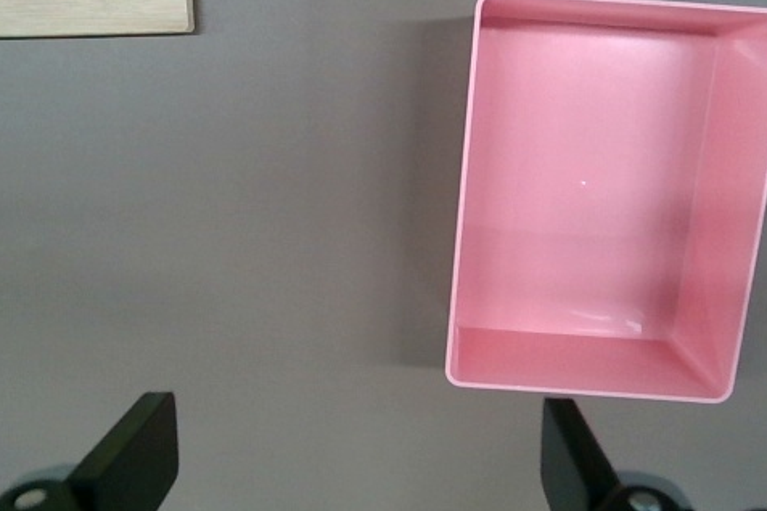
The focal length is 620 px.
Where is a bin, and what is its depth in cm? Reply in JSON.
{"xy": [743, 198], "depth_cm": 51.3}
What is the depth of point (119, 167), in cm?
59.8
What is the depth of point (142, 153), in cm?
59.5
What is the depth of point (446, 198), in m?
0.60
